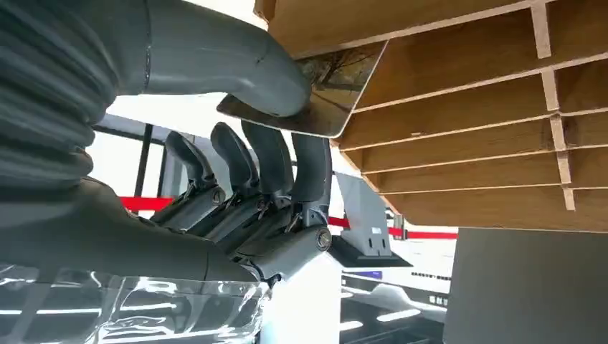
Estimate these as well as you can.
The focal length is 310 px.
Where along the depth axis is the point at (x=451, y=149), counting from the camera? approximately 18.3cm
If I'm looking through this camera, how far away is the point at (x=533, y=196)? approximately 19.9cm
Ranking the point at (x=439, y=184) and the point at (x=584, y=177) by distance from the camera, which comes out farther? the point at (x=439, y=184)
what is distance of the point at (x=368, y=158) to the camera approximately 21.7cm
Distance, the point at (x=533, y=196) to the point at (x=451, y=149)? approximately 7.0cm
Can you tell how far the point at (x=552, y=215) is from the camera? approximately 19.0cm
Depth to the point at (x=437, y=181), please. approximately 21.3cm
